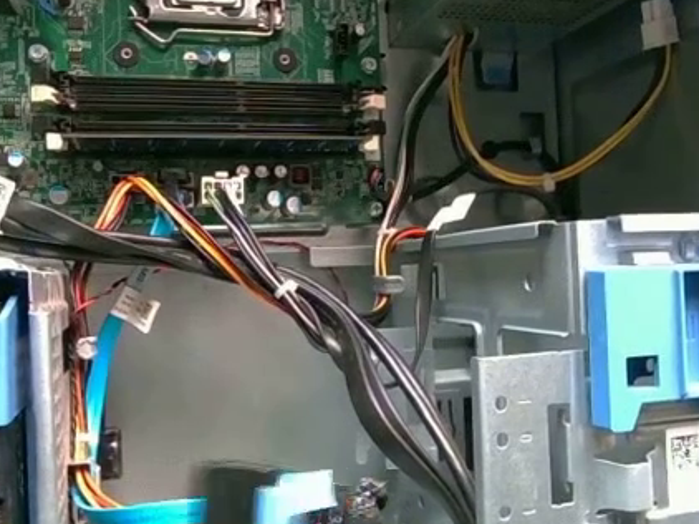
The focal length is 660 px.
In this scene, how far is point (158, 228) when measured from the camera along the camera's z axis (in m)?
0.262

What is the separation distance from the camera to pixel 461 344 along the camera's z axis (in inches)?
13.76

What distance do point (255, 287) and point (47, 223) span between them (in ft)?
0.266

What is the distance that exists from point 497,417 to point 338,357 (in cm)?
8.5

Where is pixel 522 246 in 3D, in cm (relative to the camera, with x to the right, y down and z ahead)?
(5.7, -0.5, 22.2)

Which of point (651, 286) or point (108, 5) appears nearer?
point (651, 286)

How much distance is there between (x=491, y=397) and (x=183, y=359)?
0.181 metres

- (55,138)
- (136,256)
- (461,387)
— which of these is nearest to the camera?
(136,256)

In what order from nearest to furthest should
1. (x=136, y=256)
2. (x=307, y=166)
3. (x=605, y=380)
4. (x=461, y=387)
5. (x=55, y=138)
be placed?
(x=605, y=380) < (x=136, y=256) < (x=55, y=138) < (x=307, y=166) < (x=461, y=387)

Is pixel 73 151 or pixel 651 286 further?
pixel 73 151

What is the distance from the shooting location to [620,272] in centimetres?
18.9

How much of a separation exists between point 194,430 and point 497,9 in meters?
0.248

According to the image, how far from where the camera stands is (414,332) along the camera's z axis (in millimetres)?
288

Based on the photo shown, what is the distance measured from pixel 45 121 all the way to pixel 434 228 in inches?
6.85

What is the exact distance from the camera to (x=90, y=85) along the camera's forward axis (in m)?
0.284

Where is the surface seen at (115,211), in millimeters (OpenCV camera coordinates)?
(-94, -20, 255)

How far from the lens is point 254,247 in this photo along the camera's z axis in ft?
0.849

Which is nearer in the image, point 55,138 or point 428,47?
point 55,138

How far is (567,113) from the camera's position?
37.1 cm

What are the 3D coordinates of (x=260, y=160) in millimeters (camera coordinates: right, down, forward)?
(-43, -49, 310)

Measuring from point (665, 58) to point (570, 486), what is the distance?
0.649ft

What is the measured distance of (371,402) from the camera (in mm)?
224

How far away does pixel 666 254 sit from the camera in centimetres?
20.1
